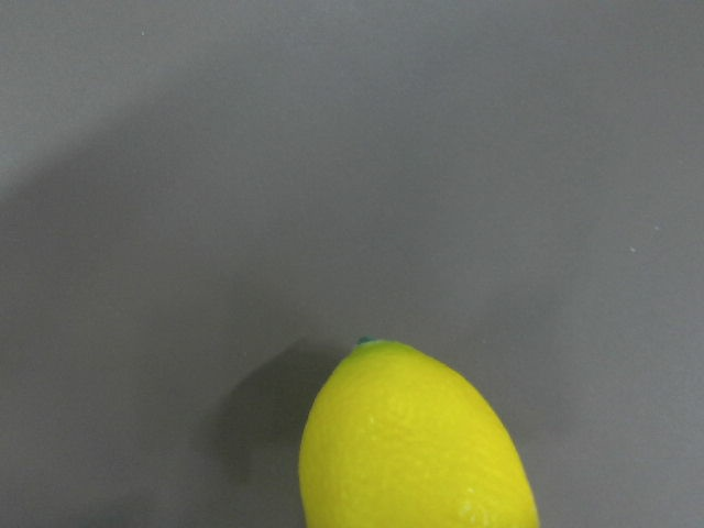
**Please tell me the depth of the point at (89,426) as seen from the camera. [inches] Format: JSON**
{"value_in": 7.3}

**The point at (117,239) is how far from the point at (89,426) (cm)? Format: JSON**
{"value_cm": 7.1}

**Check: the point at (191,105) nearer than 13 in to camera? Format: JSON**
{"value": true}

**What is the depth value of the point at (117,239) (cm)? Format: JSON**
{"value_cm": 20.3}

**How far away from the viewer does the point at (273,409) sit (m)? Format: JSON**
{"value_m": 0.186}

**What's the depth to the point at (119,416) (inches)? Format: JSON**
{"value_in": 7.3}

